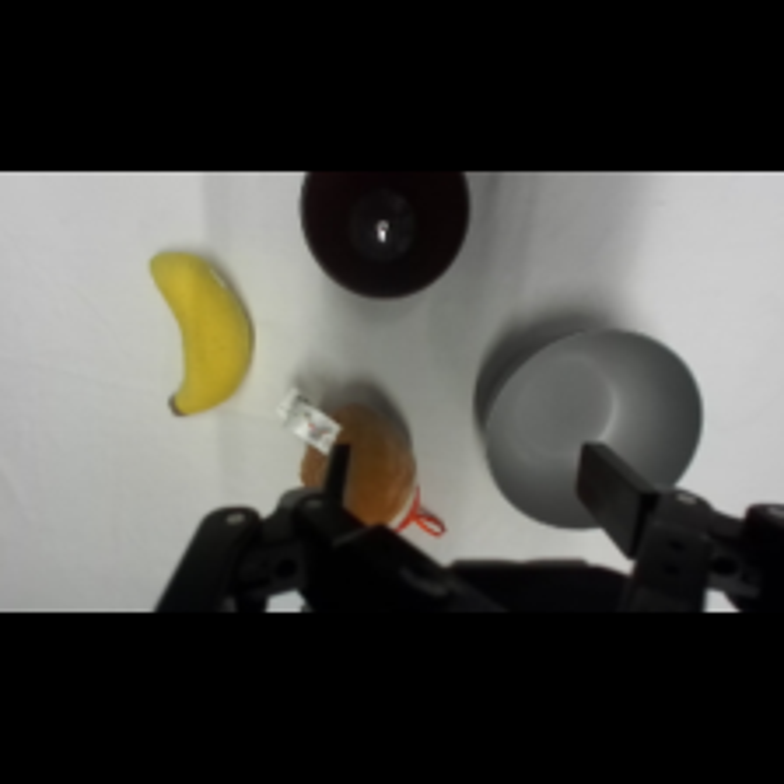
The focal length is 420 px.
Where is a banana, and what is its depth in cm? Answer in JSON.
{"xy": [215, 330], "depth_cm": 34.0}
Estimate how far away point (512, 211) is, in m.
0.356
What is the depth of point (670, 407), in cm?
37.2
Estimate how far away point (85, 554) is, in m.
0.453
